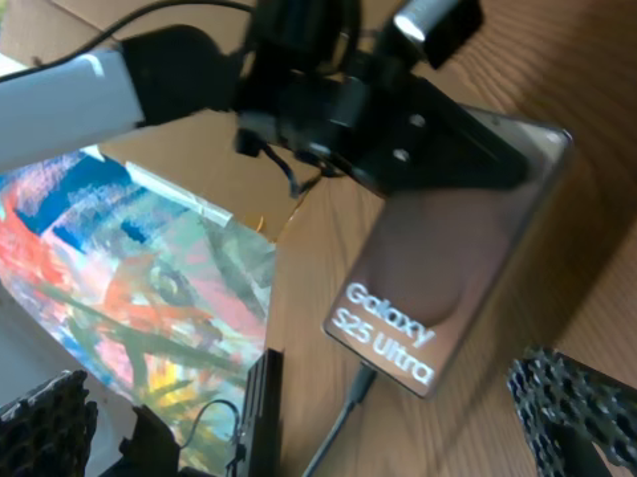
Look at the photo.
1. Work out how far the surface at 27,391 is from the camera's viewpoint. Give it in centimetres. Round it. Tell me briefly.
The surface at 27,391 sits about 31 centimetres away.
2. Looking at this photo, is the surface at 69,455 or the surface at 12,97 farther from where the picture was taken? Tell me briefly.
The surface at 12,97, I'd say.
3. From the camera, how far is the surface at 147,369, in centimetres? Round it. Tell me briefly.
120 centimetres, roughly.
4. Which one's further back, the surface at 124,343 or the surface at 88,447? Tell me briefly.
It would be the surface at 124,343.
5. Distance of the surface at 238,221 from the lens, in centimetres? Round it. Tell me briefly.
It's about 91 centimetres away.
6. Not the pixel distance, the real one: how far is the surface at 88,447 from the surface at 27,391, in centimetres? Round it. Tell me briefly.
The distance is about 29 centimetres.
